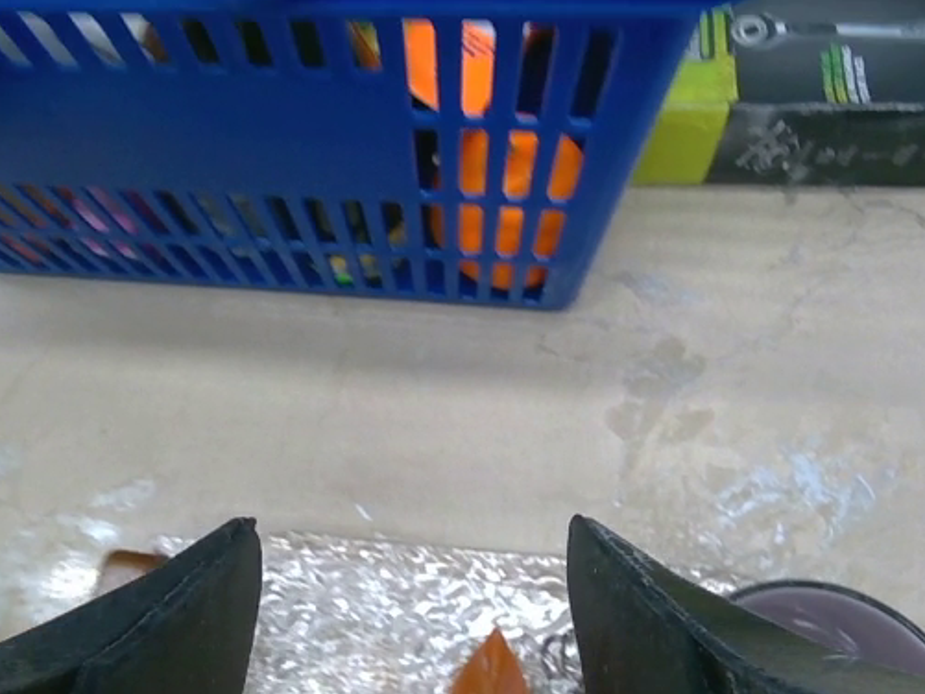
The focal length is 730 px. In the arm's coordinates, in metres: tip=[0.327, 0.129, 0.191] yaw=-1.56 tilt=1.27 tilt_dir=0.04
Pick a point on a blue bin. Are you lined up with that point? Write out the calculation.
Blue bin: pixel (205, 139)
Spot straight below the gripper: (465, 645)
Offset right in the image ≈ -0.078 m
Offset up in the image ≈ 0.155 m
Image right, in the arm's axes = (cos(yaw), sin(yaw)) = (cos(-1.56), sin(-1.56)) = (0.011, -1.000)
Image up, in the arm's axes = (-sin(yaw), cos(yaw)) = (1.000, 0.011)
Move = offset right * image right + offset up * image up = -0.078 * (0.011, -1.000) + 0.155 * (1.000, 0.011) = (0.154, 0.080) m
New position = tip + move = (0.327, 0.129) + (0.154, 0.080) = (0.481, 0.209) m
Length of the move = sqrt(0.154^2 + 0.080^2) = 0.174 m
Lined up (within 0.02 m)? 0.174 >= 0.02, so no
